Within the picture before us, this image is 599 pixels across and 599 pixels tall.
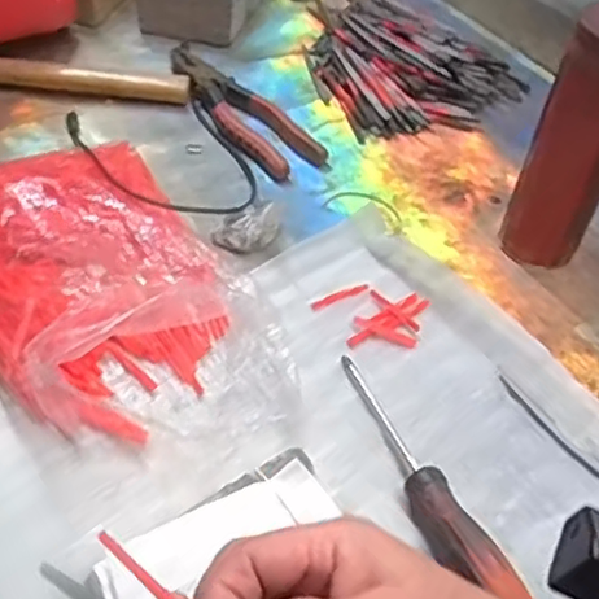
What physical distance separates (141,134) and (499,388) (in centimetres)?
36.8

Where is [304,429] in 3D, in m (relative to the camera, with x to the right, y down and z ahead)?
(0.003, 0.078, 0.476)

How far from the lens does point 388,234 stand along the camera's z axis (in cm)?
59.4

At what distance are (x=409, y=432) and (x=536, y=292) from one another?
0.168m

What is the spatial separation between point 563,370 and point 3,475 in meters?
0.354

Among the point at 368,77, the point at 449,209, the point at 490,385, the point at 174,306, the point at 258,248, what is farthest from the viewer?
the point at 368,77

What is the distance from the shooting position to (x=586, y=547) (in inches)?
11.81

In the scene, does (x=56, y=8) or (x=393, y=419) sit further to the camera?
(x=56, y=8)

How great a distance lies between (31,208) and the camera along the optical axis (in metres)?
0.526

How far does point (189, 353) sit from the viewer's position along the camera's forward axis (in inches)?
19.84

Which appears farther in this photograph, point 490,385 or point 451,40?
point 451,40

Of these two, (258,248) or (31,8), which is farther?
(31,8)

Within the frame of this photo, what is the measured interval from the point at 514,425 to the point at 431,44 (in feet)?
1.336

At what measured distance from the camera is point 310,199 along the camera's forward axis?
2.070ft

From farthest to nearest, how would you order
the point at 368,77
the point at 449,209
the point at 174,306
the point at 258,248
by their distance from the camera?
the point at 368,77 → the point at 449,209 → the point at 258,248 → the point at 174,306

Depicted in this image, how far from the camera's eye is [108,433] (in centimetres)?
45.4

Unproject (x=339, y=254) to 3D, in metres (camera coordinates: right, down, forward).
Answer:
(0.029, -0.033, 0.586)

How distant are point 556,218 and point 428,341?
14.2 centimetres

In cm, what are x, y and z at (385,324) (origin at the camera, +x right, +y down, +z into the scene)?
(5.8, 1.7, 53.4)

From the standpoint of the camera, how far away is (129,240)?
1.689 ft

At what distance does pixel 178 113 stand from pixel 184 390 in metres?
0.305

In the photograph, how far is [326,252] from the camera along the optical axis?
0.586 m

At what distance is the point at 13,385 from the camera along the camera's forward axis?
0.463 metres
